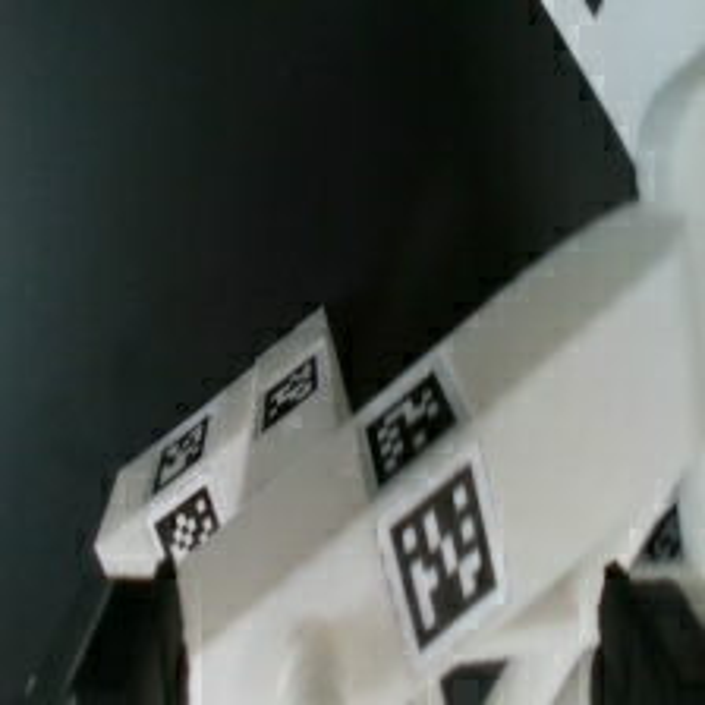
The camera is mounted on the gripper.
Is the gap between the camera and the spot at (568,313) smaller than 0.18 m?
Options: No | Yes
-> Yes
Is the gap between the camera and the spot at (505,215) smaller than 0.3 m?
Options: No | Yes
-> Yes
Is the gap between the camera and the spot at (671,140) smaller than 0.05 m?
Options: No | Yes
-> No
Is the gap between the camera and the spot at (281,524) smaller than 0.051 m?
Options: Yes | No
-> No
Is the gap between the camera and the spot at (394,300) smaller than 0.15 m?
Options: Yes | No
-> No
